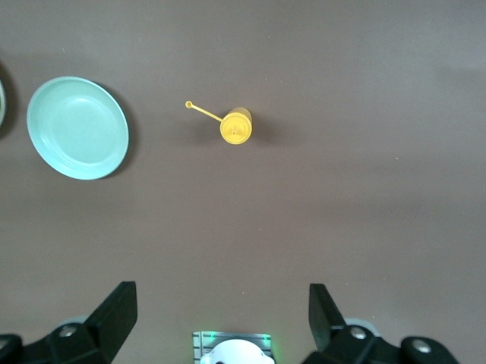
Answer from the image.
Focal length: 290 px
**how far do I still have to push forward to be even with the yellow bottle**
29.7 cm

